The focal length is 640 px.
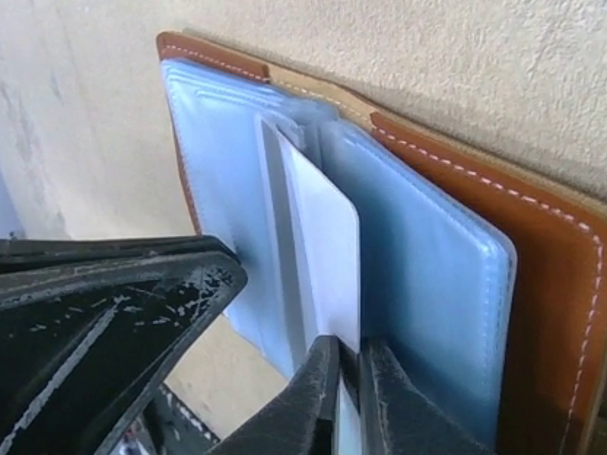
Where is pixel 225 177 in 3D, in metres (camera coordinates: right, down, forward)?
(-0.021, -0.014, 0.182)

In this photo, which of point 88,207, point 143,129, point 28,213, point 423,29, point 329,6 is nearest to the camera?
point 423,29

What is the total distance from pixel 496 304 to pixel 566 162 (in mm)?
25

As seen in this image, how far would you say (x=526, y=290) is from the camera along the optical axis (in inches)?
4.14

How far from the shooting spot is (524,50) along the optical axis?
9.8 centimetres

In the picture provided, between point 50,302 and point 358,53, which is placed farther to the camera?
point 50,302

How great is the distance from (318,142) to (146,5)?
0.104 metres

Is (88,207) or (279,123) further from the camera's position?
(88,207)

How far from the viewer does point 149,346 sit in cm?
17.7

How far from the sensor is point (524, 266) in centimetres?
10.4

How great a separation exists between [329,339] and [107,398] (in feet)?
0.249

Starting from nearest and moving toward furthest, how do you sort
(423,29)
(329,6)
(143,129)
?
(423,29) < (329,6) < (143,129)

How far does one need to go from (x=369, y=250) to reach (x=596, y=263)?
54 mm

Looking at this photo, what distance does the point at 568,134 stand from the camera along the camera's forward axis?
9.6 centimetres

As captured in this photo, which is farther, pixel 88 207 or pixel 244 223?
pixel 88 207

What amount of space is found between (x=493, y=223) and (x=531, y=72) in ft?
0.083

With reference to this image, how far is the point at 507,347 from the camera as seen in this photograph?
11.4cm

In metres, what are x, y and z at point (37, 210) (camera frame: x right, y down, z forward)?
(-0.224, -0.013, 0.558)

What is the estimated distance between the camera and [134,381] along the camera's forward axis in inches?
7.04

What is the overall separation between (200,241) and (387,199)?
79 mm

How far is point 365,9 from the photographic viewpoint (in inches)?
4.99

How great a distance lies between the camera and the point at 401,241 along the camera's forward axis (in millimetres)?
123

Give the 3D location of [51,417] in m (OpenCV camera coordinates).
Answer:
(-0.067, 0.051, 0.172)
